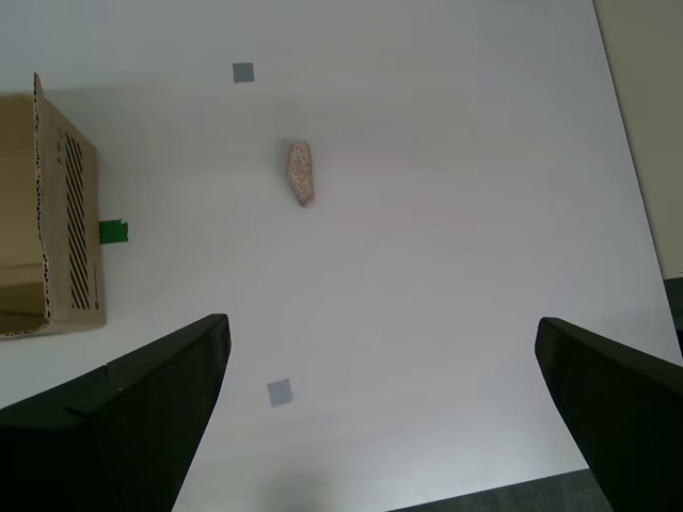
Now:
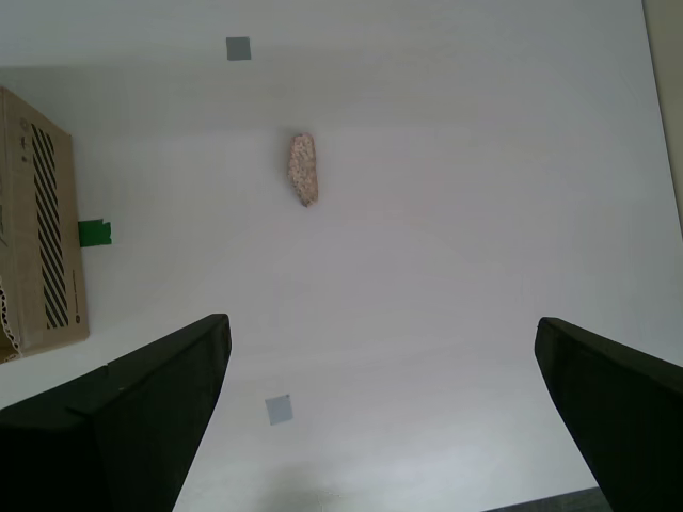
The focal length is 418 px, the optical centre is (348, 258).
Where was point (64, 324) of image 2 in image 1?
[86, 307]
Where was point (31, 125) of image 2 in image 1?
[65, 133]
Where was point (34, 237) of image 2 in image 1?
[64, 227]
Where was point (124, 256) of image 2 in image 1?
[139, 252]
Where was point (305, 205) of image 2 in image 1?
[303, 205]
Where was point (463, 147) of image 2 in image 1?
[445, 154]
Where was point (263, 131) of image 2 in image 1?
[264, 142]
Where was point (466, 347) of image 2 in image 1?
[454, 334]
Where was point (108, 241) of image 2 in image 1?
[125, 239]
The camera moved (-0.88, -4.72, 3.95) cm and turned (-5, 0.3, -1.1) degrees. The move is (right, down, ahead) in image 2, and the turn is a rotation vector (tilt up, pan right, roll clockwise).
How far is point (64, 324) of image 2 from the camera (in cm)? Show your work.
Same point in image 1: (86, 307)
Lens distortion: small
Corrected for the turn = (86, 307) rotated by (5, -0.3, 1.1) degrees = (84, 265)
Disparity in y = 265 − 324 = -59 px
Pixels from centre = 265 − 258 = 7 px
Depth = (focal length × move down − pixels from centre × move ahead) / disparity = (418 × (-4.72) − 7 × 3.95) / (-59) = (-1972.96 − 27.65) / (-59) = -2000.61 / (-59) = 33.9 cm
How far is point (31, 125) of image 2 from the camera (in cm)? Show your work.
Same point in image 1: (65, 133)
Lens distortion: small
Corrected for the turn = (65, 133) rotated by (5, -0.3, 1.1) degrees = (56, 86)
Disparity in y = 86 − 125 = -39 px
Pixels from centre = 86 − 258 = -172 px
Depth = (focal length × move down − pixels from centre × move ahead) / disparity = (418 × (-4.72) − (-172) × 3.95) / (-39) = (-1972.96 − (-679.4)) / (-39) = -1293.56 / (-39) = 33.2 cm
